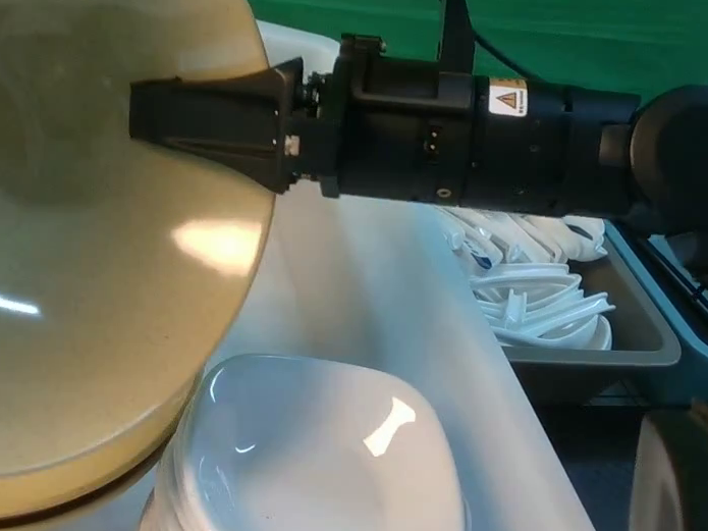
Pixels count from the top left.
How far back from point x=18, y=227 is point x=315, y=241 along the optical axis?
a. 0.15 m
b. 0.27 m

b.

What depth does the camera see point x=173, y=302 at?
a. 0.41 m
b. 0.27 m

a.

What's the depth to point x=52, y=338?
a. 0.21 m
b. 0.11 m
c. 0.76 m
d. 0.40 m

d.

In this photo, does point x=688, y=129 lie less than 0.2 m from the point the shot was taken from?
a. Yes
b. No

b.

